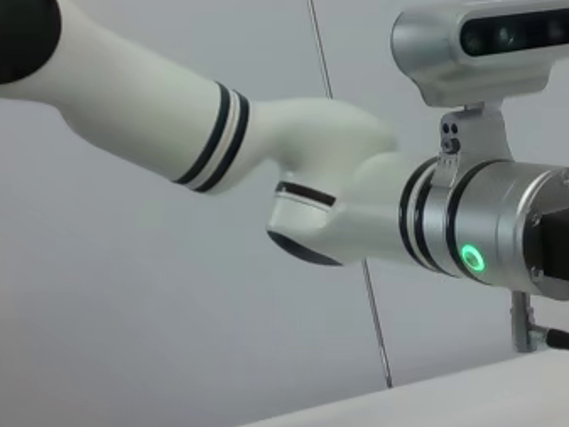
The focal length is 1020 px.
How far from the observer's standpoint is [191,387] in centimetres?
92.9

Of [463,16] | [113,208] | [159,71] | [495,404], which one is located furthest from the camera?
[113,208]

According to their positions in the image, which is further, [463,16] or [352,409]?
[352,409]

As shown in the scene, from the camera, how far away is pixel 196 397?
0.930 metres

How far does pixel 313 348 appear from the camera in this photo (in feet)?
3.050

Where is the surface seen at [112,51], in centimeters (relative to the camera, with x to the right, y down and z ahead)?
(-9.0, -8.5, 53.8)

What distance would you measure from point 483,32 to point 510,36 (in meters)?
0.014

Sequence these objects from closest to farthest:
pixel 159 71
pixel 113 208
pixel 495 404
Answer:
pixel 159 71, pixel 495 404, pixel 113 208

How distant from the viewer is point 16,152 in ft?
2.950

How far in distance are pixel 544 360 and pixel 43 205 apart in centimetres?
45.2

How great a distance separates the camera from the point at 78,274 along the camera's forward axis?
913 millimetres

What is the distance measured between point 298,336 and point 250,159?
1.210 feet

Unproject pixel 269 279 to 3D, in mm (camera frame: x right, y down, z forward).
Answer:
(-13, 59, 921)

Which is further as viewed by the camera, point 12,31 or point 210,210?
point 210,210

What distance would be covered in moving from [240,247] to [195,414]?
154 mm

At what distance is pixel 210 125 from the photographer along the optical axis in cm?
56.5

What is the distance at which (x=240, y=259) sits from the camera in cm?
91.8

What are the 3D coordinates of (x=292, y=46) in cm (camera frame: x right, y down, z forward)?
(0.7, -14.7, 89.2)

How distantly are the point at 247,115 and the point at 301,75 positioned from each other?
0.322 metres

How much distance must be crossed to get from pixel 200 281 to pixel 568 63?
38.4cm

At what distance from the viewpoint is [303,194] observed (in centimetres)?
60.3

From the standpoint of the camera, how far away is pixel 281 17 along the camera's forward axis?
34.99 inches
